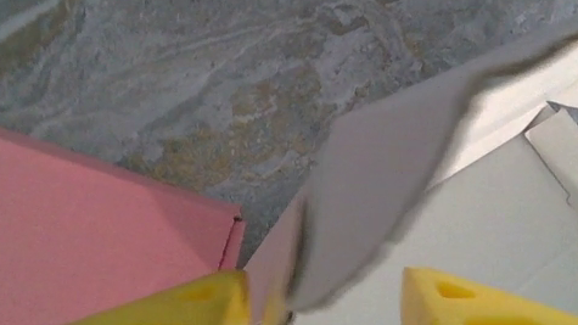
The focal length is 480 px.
[request] How much more forward travel do the fingers need to be level with the paper box at <44, 236>?
[1] 5.4 centimetres [2] 11.2 centimetres [3] 23.5 centimetres
[reply] 1
[request] Looking at the image, does the paper box at <44, 236> sit to the right of the end effector?
[1] Yes [2] No
[reply] 2
